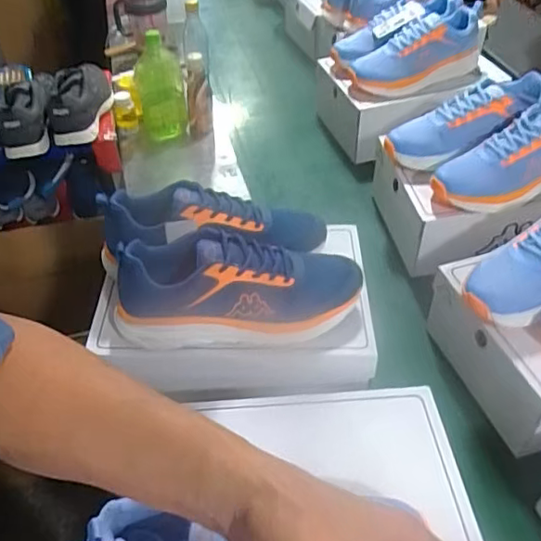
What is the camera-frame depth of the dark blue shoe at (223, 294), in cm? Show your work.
Opposite edges: (116, 290), (363, 282)
Actual size parallel to the image plane ≈ 29.6 cm
Size in pixels = √((363 - 116)² + (290 - 282)²) = 247 px
Focal length ≈ 560 px
Depth = focal length · actual size / size in pixels = 560 · 29.6 / 247 = 67.1 cm
